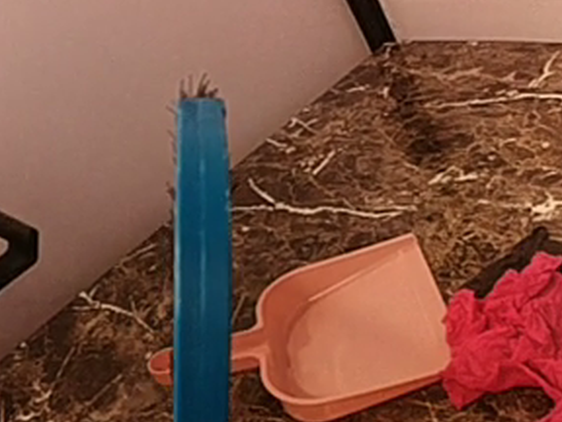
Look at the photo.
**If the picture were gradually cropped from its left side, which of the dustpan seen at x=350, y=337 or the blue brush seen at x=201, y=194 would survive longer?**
The dustpan

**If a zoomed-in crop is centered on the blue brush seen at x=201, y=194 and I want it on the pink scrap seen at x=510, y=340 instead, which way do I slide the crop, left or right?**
Right

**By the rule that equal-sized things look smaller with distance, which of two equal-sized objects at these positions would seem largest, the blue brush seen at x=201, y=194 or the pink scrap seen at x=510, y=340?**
The blue brush

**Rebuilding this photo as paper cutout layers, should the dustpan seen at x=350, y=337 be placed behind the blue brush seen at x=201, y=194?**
Yes

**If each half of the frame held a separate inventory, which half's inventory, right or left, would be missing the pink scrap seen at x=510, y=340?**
Left

